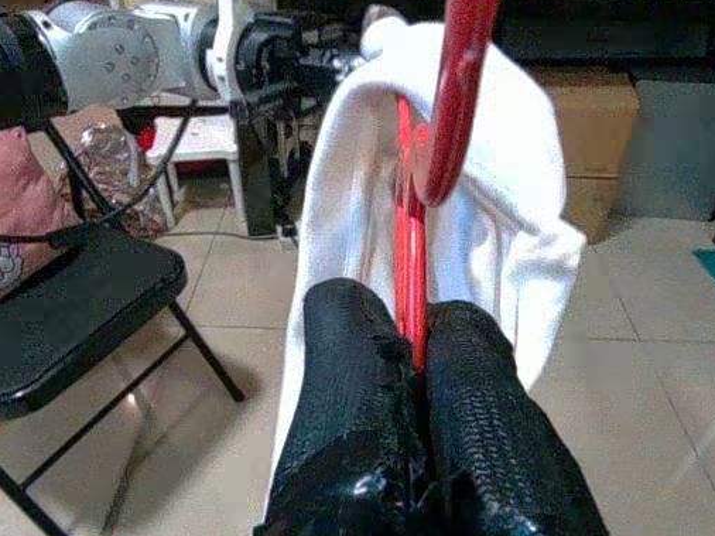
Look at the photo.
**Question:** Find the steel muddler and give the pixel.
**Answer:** no steel muddler in this image

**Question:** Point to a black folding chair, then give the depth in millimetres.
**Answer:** (36, 347), 820 millimetres

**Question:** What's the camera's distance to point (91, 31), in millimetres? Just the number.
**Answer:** 328

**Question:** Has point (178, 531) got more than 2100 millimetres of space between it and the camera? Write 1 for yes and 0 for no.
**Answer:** 0

